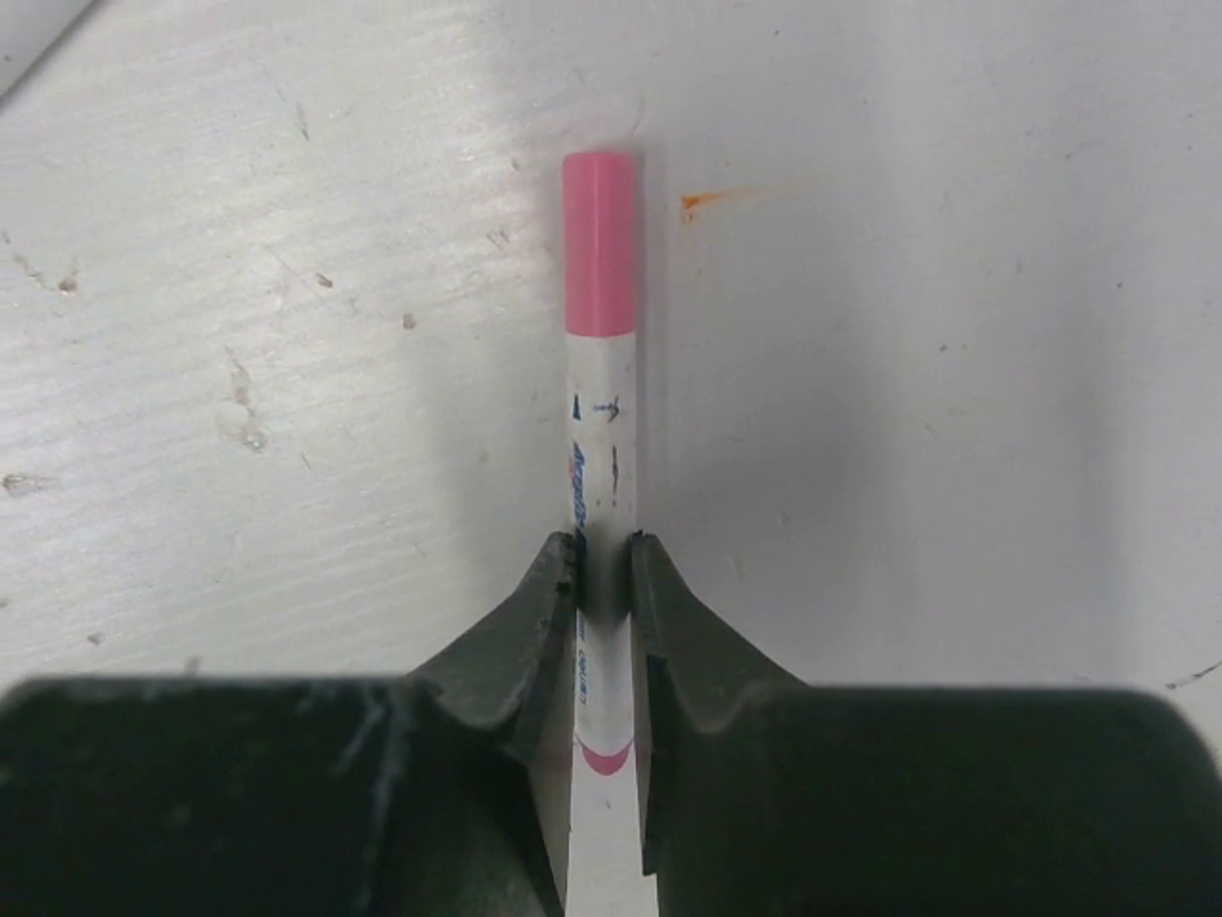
Query: Does the pink cap surpass 0.96 inches in width?
Result: no
Query: Compute the real length of the pink cap. Report lengths in inches. Use a full sentence.
Result: The longest side of the pink cap is approximately 1.2 inches.
